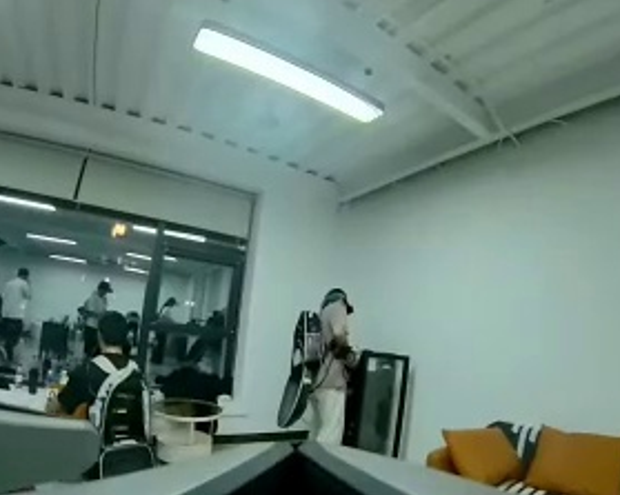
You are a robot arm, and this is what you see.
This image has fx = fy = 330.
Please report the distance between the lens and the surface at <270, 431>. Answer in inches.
It's roughly 116.0 in from the lens.
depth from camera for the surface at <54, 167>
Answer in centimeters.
Roughly 256.5 cm.
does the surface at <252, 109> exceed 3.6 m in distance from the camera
Nope.
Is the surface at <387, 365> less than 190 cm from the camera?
Nope.
